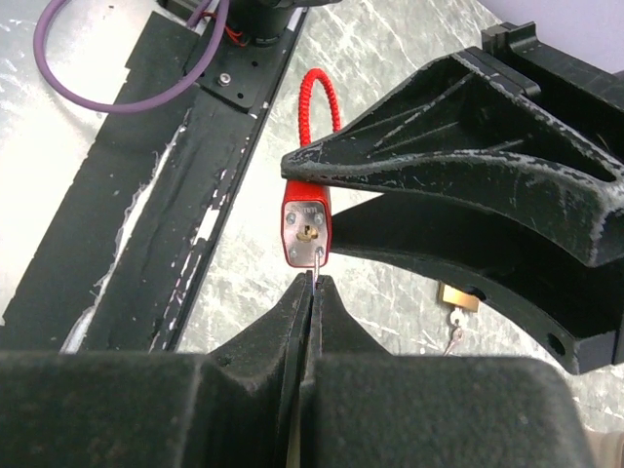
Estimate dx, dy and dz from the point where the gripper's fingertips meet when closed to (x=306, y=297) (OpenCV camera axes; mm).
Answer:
(-2, 0, -31)

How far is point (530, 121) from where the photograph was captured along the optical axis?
0.114 metres

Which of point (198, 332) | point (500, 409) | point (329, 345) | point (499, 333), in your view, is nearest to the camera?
point (500, 409)

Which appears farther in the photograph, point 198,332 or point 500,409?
point 198,332

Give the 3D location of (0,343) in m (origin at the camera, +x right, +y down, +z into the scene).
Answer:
(-0.223, 0.078, 0.310)

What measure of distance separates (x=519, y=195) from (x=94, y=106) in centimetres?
32.4

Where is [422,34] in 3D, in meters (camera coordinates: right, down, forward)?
(0.147, -0.265, 0.552)

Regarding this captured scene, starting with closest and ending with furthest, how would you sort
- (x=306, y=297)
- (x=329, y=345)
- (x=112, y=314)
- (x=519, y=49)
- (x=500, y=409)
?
1. (x=500, y=409)
2. (x=329, y=345)
3. (x=306, y=297)
4. (x=519, y=49)
5. (x=112, y=314)

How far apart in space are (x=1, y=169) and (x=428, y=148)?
330 millimetres

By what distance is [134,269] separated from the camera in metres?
0.358

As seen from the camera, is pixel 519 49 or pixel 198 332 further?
pixel 198 332

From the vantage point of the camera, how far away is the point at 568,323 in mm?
119

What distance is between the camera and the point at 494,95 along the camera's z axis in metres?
0.130

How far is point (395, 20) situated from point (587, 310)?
510 millimetres

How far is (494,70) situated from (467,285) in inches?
2.92

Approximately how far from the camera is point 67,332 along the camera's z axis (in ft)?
1.079

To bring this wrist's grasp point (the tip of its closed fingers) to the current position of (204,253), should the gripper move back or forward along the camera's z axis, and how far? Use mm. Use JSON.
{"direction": "forward", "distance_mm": 237}

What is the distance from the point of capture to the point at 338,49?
0.488 m

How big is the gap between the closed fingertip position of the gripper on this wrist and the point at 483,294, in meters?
0.061

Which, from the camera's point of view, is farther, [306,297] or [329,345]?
[306,297]

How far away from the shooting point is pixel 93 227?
0.347 meters

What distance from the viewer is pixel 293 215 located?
0.530 feet

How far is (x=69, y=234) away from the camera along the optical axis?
1.112 feet

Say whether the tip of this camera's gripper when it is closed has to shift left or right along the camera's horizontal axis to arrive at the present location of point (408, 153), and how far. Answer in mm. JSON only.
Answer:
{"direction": "right", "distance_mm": 34}

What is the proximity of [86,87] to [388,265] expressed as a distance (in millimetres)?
336

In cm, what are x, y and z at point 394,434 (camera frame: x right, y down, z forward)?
(0.6, 1.4, 3.0)

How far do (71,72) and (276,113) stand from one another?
0.601 feet
